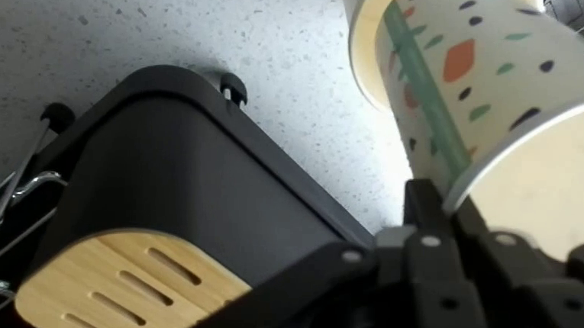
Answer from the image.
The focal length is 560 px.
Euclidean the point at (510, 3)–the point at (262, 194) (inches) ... 5.7
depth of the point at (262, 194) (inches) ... 10.8
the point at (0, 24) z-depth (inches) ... 13.0
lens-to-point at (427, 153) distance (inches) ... 6.4
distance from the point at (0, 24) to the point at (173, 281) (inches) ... 8.7
